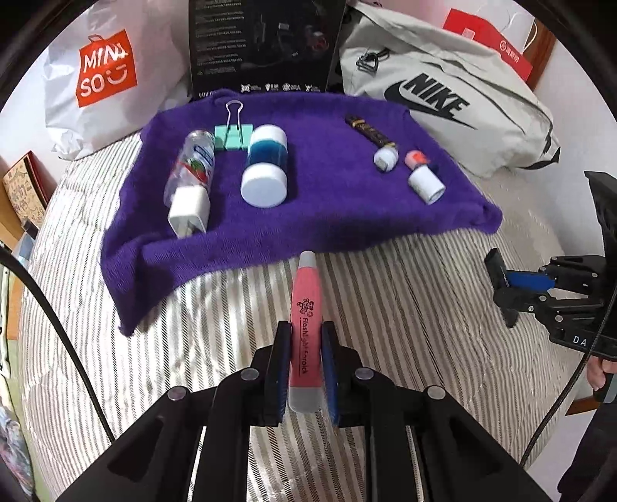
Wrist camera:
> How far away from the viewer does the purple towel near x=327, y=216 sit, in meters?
It's roughly 0.152 meters from the lens.
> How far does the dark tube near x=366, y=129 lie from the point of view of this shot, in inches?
I'd say 10.0 inches.
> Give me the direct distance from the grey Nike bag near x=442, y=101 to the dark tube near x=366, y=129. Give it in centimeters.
approx 13.3 centimeters
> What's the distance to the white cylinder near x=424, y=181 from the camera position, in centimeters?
The white cylinder near x=424, y=181 sits about 20.4 centimeters away.
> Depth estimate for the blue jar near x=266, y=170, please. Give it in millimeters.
Roughly 162 millimeters from the viewpoint.
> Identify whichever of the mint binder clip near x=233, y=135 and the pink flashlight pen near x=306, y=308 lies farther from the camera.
The mint binder clip is farther.
